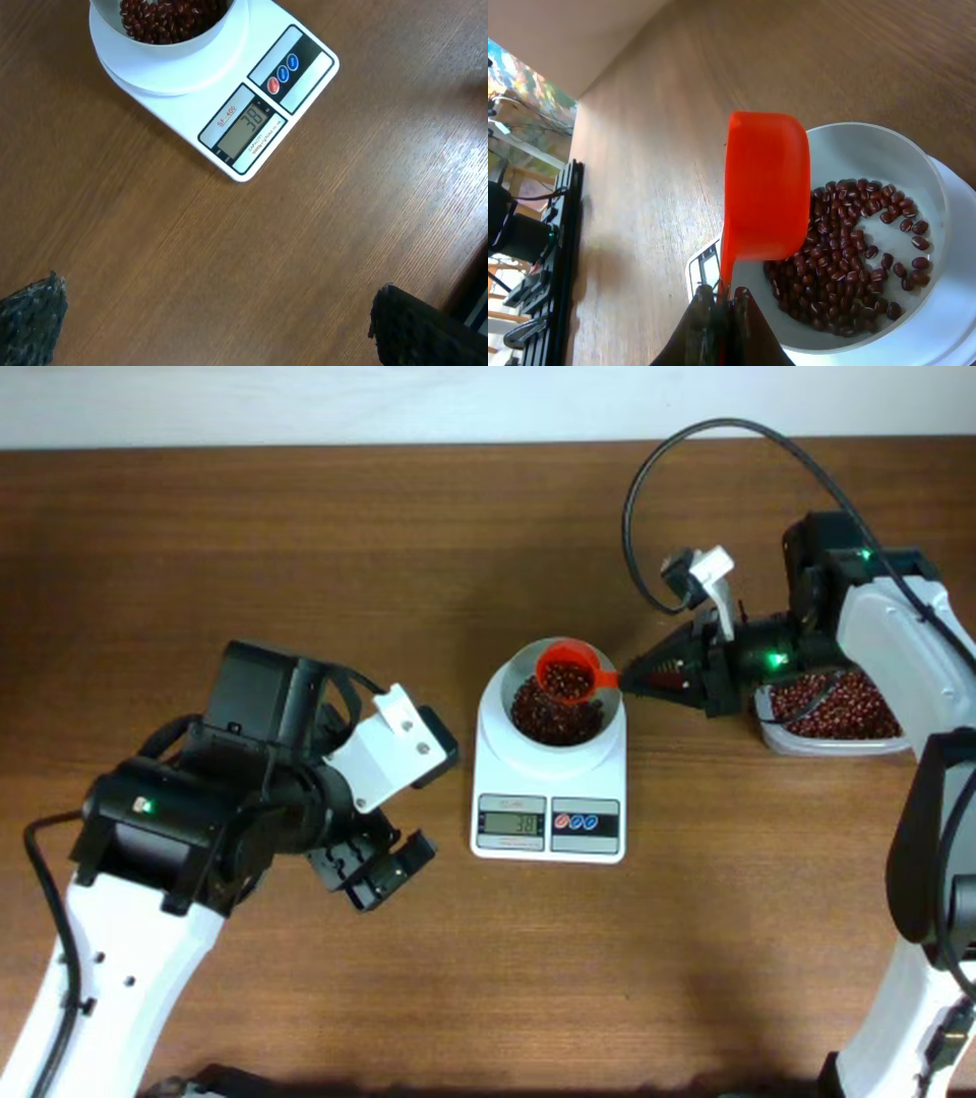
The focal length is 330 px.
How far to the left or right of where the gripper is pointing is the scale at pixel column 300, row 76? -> right: 7.1 centimeters
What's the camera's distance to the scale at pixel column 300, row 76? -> 30.9 centimeters
